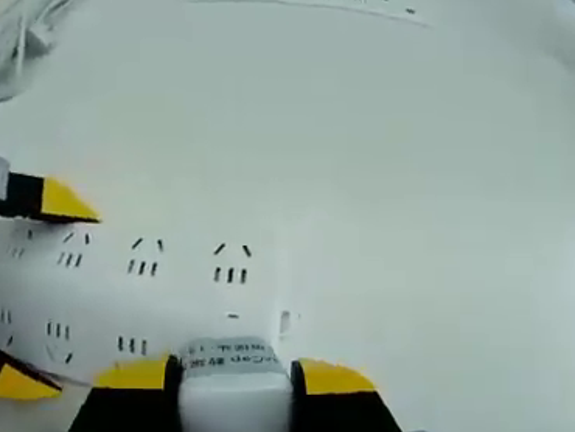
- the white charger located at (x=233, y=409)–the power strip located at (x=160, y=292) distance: 9.6 centimeters
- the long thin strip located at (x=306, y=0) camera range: 30.1 centimeters
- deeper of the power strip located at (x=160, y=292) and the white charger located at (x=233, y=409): the power strip
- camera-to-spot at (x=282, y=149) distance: 22.0 centimeters
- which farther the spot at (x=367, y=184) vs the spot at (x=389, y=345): the spot at (x=367, y=184)
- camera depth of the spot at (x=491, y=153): 23.9 centimeters
